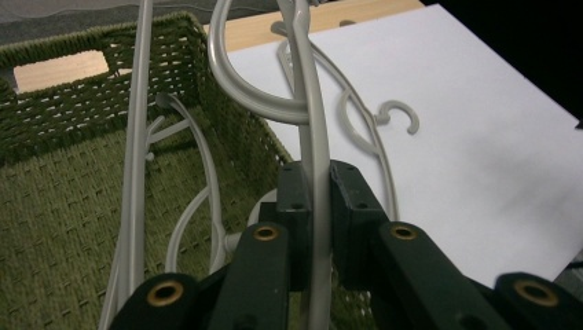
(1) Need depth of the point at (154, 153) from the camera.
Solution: 0.34 m.
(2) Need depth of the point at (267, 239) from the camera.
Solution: 0.07 m.
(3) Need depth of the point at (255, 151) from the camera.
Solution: 0.29 m.
